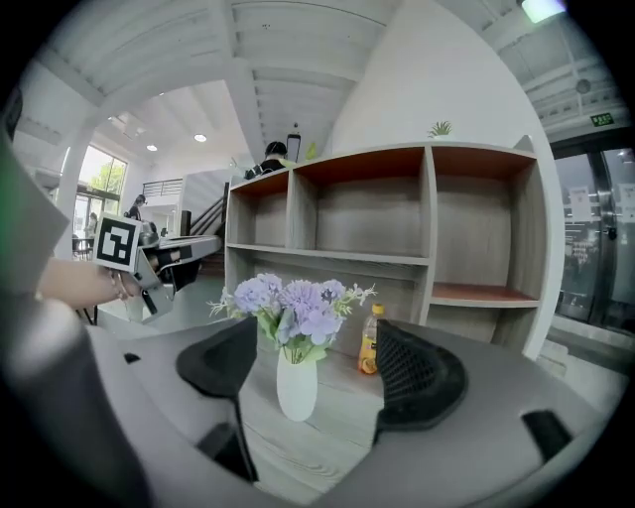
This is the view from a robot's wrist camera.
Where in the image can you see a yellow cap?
(x=377, y=310)
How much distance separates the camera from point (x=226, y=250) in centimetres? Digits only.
51.1
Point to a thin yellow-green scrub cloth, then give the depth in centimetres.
No thin yellow-green scrub cloth in view
